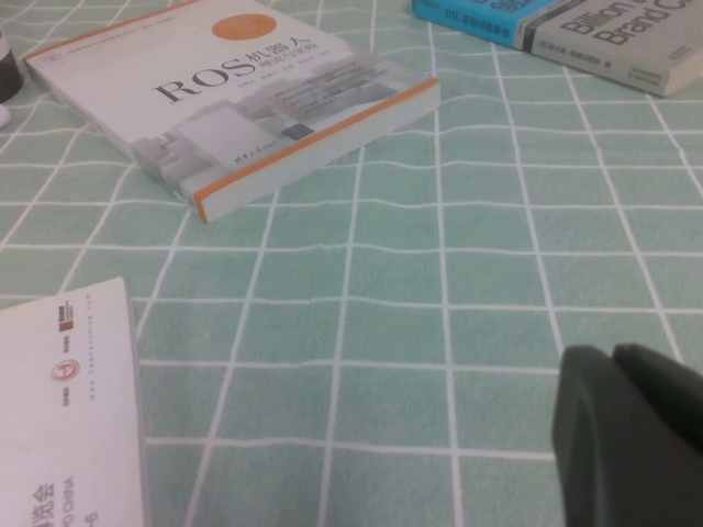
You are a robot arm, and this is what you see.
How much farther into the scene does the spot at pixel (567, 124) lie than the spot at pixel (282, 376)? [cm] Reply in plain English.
Roughly 14.3 cm.
